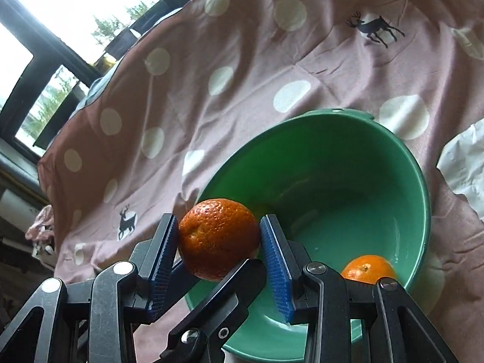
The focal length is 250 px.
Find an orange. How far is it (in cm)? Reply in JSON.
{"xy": [220, 230], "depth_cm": 11.0}
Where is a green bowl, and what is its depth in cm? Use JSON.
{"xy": [344, 190], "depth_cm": 22.3}
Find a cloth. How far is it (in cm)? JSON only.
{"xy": [315, 11], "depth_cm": 38.2}
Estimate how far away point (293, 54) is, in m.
0.42
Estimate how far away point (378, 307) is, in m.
0.06
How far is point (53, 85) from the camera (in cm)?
110.9
